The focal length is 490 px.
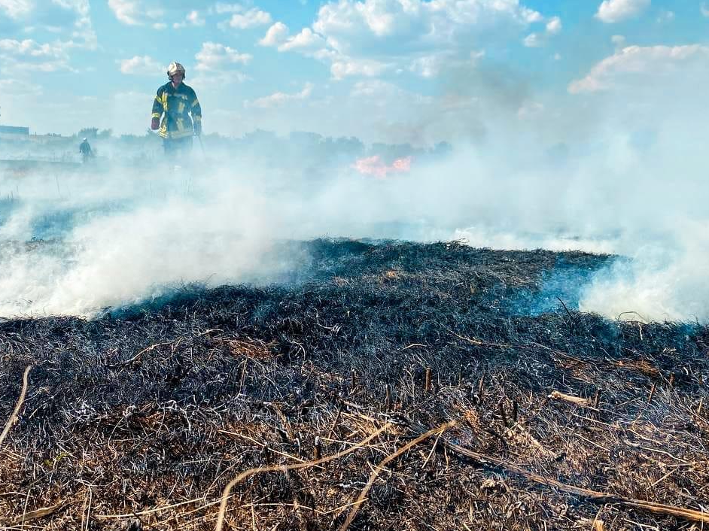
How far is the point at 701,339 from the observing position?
4.40m

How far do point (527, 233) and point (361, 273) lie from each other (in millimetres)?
5083

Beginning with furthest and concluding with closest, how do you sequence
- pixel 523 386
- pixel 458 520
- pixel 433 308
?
pixel 433 308, pixel 523 386, pixel 458 520

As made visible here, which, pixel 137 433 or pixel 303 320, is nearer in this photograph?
pixel 137 433

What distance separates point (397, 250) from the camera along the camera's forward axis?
7.75m

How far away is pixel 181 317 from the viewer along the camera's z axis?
15.6 feet

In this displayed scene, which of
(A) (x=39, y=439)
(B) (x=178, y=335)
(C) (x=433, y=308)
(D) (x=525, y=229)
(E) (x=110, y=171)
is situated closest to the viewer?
(A) (x=39, y=439)

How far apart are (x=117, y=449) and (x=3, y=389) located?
119cm

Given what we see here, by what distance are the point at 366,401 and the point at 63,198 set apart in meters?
12.3

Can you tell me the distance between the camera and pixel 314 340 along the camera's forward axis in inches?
167

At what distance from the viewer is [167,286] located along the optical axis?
18.1 feet

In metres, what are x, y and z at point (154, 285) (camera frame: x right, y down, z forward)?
(-2.28, 0.22, 5.51)

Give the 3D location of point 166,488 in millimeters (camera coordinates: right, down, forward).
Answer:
(-947, 1119, 2490)

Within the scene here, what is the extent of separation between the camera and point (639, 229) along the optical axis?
1050 centimetres

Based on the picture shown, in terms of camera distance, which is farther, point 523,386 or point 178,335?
point 178,335

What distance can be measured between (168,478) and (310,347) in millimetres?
1715

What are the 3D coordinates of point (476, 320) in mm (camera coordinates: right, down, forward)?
(1153, 511, 4794)

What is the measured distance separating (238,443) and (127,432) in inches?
27.1

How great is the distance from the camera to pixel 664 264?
21.4 feet

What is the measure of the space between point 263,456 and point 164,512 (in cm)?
57

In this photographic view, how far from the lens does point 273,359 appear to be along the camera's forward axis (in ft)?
12.7

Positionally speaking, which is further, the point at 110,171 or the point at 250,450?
the point at 110,171

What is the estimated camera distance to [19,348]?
404 cm
